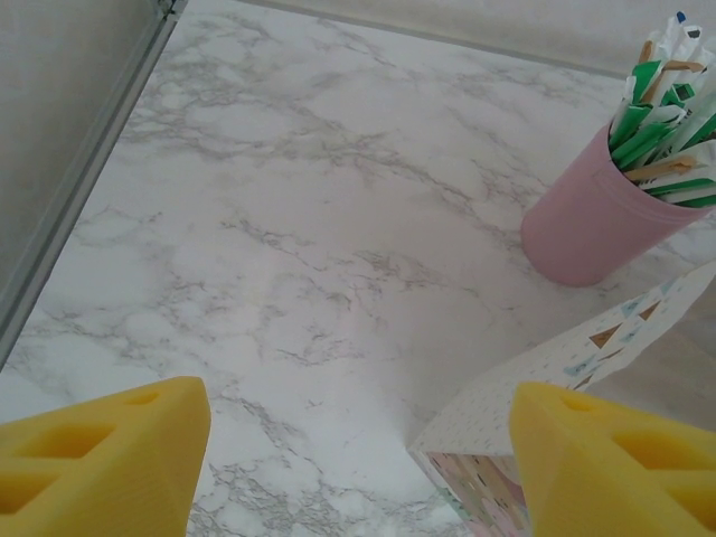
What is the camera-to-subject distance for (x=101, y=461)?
0.06m

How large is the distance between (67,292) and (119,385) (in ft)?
0.35

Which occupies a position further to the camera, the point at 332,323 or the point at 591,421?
the point at 332,323

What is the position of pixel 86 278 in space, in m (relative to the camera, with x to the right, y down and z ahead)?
(-0.259, 0.010, 0.416)

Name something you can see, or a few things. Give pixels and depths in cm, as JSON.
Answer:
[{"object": "bare grey-veined marble tabletop", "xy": [291, 224], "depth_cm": 45.6}]

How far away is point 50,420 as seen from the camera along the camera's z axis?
7.1cm

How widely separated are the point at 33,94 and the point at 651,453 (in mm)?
553

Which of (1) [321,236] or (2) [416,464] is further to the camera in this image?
(1) [321,236]

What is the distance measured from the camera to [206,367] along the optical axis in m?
0.39

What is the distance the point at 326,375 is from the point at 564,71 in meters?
0.51

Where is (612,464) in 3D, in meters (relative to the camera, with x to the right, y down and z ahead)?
(0.036, 0.028, 0.060)

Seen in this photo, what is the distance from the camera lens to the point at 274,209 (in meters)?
0.46

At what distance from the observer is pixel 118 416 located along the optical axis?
0.07 meters

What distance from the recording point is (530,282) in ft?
1.49

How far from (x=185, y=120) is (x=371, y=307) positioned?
11.97 inches

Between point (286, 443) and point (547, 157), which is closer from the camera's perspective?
point (286, 443)

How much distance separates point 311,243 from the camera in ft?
1.48

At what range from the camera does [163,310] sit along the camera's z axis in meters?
0.41
